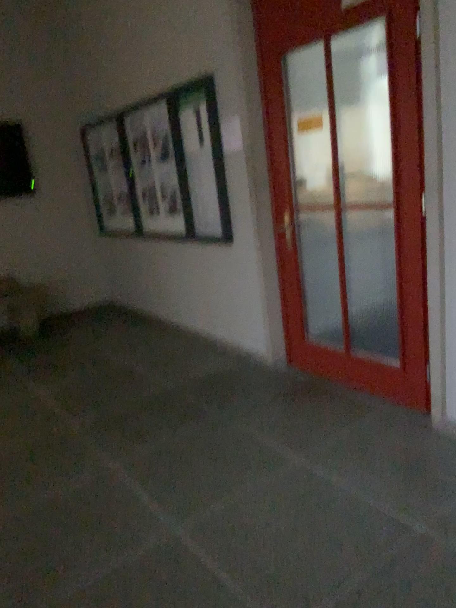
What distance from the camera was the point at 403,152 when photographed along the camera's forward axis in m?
2.41

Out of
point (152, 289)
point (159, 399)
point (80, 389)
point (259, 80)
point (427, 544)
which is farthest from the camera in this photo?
point (152, 289)

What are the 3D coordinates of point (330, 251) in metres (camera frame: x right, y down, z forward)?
(0.62, -0.28, 3.08)

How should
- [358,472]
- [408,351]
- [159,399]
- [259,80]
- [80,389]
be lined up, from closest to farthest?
[358,472], [408,351], [259,80], [159,399], [80,389]

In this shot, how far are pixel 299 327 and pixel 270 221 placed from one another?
74 centimetres

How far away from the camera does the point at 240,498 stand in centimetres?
224

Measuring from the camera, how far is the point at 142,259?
4.96 metres

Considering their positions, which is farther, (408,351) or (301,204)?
(301,204)

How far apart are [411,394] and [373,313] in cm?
47

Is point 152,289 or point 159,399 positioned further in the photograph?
point 152,289

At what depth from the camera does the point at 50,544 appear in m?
2.12

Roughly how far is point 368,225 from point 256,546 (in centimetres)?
170

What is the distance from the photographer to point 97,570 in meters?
1.94

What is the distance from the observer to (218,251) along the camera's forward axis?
386 centimetres

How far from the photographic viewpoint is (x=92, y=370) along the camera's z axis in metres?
4.07

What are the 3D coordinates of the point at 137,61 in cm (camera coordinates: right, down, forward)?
(-72, -191, 413)

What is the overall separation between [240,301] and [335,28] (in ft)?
6.15

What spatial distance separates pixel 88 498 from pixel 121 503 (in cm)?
18

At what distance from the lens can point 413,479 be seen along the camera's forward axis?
2.23 meters

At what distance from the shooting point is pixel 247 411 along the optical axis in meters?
3.06

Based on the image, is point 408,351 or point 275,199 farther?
point 275,199

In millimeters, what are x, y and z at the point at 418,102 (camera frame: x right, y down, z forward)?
(864, -882, 2305)

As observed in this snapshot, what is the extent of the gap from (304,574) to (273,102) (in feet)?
8.24
